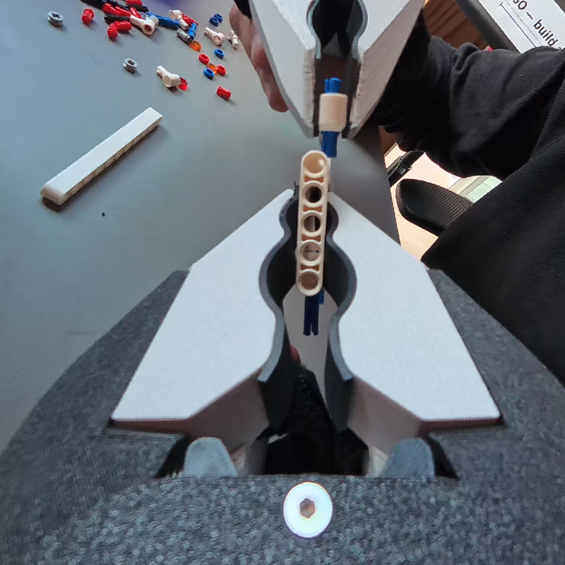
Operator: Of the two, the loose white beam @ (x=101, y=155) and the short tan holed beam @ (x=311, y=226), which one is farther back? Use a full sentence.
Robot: Of the loose white beam @ (x=101, y=155) and the short tan holed beam @ (x=311, y=226), the one farther from the camera is the loose white beam.
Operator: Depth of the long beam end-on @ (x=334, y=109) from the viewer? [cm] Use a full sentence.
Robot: In this image, the depth of the long beam end-on @ (x=334, y=109) is roughly 10.4 centimetres.
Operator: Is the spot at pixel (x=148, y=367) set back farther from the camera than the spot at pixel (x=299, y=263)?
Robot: No
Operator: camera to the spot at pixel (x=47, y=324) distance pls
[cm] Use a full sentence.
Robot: The spot at pixel (x=47, y=324) lies at roughly 14.9 centimetres from the camera.
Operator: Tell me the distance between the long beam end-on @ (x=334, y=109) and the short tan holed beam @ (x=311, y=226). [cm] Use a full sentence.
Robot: The short tan holed beam @ (x=311, y=226) lies at a distance from the long beam end-on @ (x=334, y=109) of about 3.3 centimetres.
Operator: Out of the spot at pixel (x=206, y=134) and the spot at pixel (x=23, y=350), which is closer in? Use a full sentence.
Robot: Out of the spot at pixel (x=206, y=134) and the spot at pixel (x=23, y=350), closest to the camera is the spot at pixel (x=23, y=350).
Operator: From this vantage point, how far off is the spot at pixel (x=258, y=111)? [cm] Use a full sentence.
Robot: The spot at pixel (x=258, y=111) is at a depth of 29.0 centimetres.
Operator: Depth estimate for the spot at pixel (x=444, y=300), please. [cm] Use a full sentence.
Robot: Seen from the camera, the spot at pixel (x=444, y=300) lies at a depth of 8.6 centimetres.
